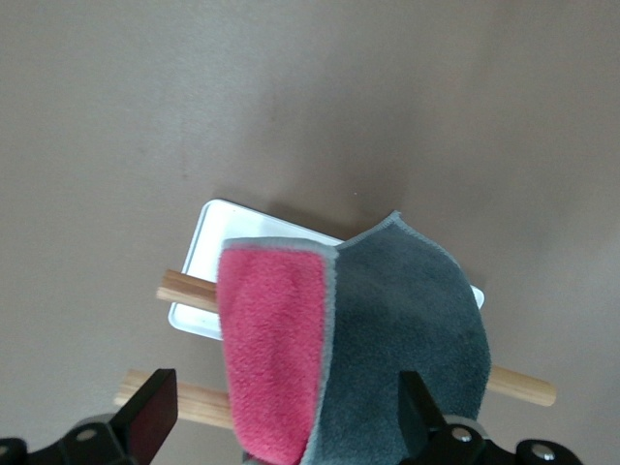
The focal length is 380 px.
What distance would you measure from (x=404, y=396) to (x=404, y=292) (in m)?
0.086

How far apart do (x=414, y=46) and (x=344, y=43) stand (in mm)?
50

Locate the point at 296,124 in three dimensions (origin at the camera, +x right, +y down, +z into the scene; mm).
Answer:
(-11, -80, 267)

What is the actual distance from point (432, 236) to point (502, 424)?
0.695ft

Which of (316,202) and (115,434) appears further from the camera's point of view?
(316,202)

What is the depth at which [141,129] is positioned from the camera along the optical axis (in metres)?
0.255

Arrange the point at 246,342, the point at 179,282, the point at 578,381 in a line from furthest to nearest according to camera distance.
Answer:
the point at 578,381 > the point at 179,282 > the point at 246,342

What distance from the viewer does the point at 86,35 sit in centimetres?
23.7

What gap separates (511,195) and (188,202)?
253mm

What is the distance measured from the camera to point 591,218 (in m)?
0.317

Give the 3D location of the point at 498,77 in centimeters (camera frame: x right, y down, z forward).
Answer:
(13.8, -11.9, 27.7)

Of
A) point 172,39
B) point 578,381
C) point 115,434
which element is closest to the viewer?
point 115,434

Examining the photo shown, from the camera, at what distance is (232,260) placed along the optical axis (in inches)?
6.65

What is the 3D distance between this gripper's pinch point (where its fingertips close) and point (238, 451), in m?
0.220

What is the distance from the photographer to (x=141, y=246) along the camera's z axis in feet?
0.902

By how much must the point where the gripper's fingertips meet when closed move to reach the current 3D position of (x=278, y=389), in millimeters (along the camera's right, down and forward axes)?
(-5, 4, -3)

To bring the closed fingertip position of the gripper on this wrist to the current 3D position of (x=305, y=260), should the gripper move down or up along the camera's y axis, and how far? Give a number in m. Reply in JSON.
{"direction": "up", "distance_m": 0.053}

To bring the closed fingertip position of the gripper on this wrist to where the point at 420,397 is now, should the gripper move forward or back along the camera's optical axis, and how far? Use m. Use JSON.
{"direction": "back", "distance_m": 0.037}

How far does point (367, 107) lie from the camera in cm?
27.0

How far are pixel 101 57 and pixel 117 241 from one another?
0.124 meters

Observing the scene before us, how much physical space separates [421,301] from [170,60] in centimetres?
22.2

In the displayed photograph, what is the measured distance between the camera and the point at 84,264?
273mm

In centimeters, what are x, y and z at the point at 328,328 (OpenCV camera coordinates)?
(0.6, 3.7, 15.0)

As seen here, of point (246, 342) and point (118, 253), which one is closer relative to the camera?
point (246, 342)

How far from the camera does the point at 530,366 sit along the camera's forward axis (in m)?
0.348

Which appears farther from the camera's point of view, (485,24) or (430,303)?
(485,24)

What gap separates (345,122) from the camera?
10.67 inches
